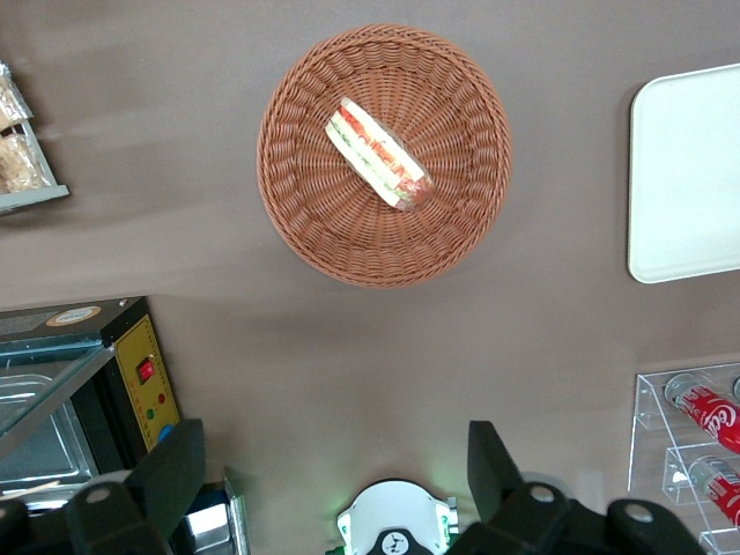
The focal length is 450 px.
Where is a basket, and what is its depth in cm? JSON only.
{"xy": [414, 81], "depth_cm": 52.5}
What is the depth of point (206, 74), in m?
0.532
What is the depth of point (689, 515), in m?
0.766
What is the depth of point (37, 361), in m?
0.507
